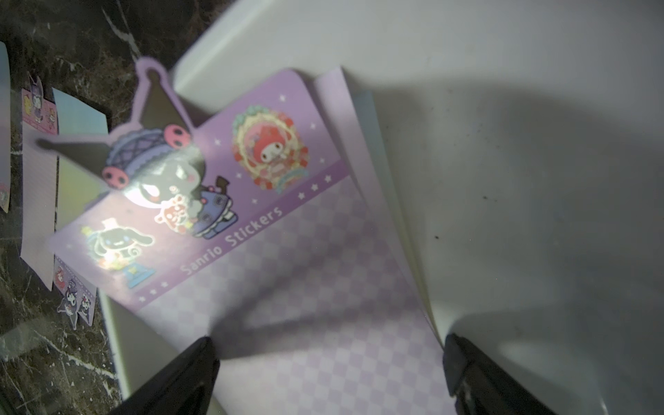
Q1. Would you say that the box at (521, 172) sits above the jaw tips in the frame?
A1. yes

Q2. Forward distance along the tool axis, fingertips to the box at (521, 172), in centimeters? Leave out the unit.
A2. 1.8

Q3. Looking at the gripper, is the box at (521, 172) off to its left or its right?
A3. right

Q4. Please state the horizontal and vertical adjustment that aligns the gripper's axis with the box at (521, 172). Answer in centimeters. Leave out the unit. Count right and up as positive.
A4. (6.8, 6.3)

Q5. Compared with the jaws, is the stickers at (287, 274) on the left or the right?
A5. left

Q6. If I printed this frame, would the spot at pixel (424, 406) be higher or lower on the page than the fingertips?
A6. lower

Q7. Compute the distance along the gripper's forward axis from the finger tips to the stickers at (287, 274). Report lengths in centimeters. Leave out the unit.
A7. 0.8

